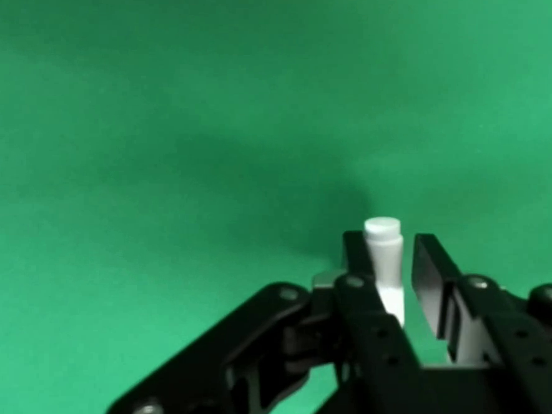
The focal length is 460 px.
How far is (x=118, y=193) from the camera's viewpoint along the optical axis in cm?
17.6

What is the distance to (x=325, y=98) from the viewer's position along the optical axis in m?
0.193

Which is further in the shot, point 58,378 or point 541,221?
point 541,221

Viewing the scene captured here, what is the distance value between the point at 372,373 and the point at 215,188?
11.6 centimetres

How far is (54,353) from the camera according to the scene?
0.175 meters

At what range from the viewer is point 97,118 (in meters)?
0.173

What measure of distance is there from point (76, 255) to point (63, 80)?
0.207 ft

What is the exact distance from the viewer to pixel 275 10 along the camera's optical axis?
0.611ft

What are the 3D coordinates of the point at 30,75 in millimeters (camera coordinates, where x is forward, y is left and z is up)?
(168, 85, 46)

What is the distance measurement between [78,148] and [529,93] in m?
0.204

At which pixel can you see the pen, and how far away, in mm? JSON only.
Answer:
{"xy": [388, 258], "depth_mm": 162}

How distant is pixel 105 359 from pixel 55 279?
35 mm

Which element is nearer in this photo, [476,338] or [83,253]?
[476,338]

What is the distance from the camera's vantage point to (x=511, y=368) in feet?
0.275

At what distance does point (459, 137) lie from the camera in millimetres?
209

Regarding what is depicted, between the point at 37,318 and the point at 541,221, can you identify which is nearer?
the point at 37,318

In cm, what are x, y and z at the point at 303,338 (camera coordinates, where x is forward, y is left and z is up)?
(11.8, -0.7, -3.4)

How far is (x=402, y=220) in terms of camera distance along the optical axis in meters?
0.205
